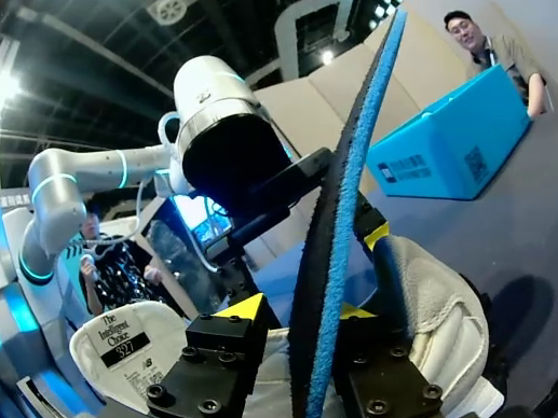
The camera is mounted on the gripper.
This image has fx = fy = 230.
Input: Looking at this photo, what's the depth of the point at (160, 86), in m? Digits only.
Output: 3.533
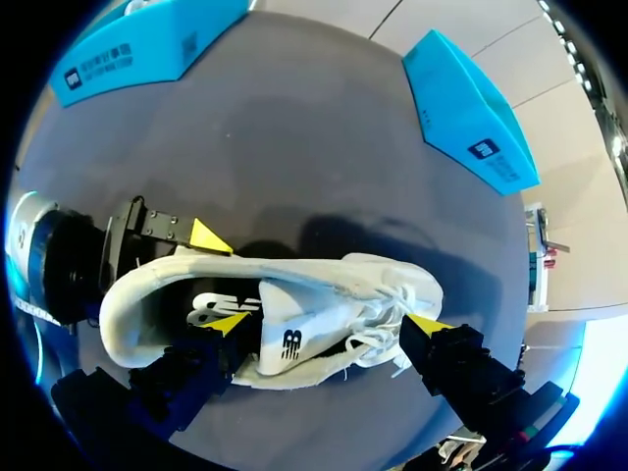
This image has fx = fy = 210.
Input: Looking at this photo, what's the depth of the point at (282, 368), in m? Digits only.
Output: 0.092
